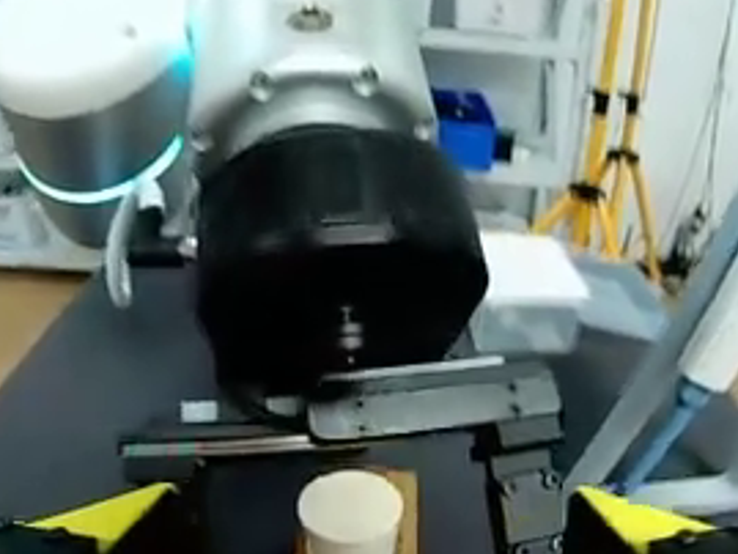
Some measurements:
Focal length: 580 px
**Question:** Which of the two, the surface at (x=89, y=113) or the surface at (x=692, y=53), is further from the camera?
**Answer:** Farther: the surface at (x=692, y=53)

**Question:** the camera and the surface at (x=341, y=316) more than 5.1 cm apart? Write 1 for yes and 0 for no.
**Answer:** 1

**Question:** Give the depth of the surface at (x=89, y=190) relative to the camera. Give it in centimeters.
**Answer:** The surface at (x=89, y=190) sits about 27.1 cm away.

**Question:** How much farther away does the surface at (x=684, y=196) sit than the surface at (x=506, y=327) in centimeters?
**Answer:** 181.0 cm, approximately.

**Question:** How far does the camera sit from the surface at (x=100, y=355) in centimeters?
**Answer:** Depth: 50.7 cm.

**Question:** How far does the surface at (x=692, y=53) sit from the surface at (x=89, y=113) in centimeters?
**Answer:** Around 248.7 cm.

